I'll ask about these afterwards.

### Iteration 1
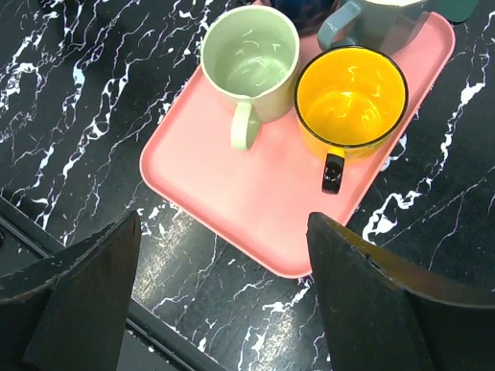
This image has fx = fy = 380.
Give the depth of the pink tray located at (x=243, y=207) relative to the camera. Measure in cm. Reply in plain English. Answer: The pink tray located at (x=243, y=207) appears at a camera distance of 38.8 cm.
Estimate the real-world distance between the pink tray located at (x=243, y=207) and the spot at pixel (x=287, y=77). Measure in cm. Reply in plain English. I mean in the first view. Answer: Measured in 3D, the distance from the pink tray located at (x=243, y=207) to the spot at pixel (x=287, y=77) is 14.1 cm.
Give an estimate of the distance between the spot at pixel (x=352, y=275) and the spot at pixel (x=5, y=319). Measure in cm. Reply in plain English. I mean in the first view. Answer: The spot at pixel (x=5, y=319) lies at a distance from the spot at pixel (x=352, y=275) of about 7.6 cm.

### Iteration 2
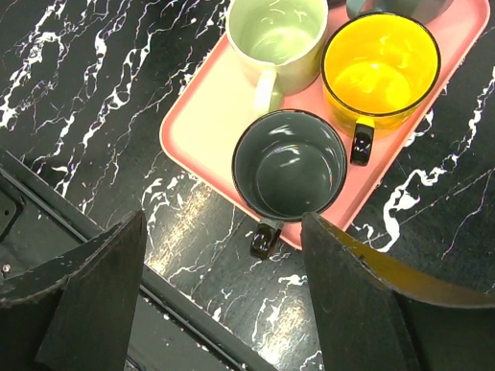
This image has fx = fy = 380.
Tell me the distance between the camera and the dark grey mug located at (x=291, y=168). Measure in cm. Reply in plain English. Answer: The distance between the lens and the dark grey mug located at (x=291, y=168) is 36.6 cm.
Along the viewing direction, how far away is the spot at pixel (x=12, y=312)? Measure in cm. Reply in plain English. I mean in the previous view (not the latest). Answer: The camera sees the spot at pixel (x=12, y=312) at a depth of 6.0 cm.
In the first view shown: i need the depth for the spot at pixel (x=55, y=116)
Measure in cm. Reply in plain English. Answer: Relative to the camera, the spot at pixel (x=55, y=116) sits at a depth of 44.4 cm.
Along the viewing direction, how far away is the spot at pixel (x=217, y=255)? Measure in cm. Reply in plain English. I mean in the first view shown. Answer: From where the picture was taken, the spot at pixel (x=217, y=255) is about 38.7 cm away.
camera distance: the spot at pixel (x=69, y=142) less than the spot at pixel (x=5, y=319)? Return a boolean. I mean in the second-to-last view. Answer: false
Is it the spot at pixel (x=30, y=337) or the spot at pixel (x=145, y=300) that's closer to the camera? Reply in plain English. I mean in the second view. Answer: Between the spot at pixel (x=30, y=337) and the spot at pixel (x=145, y=300), the one closer to the camera is the spot at pixel (x=30, y=337).
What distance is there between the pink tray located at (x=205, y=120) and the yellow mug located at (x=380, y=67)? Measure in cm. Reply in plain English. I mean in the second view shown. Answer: In the real scene, the pink tray located at (x=205, y=120) and the yellow mug located at (x=380, y=67) are separated by 18.4 cm, point to point.
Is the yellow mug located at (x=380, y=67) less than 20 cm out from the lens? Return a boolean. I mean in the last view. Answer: false
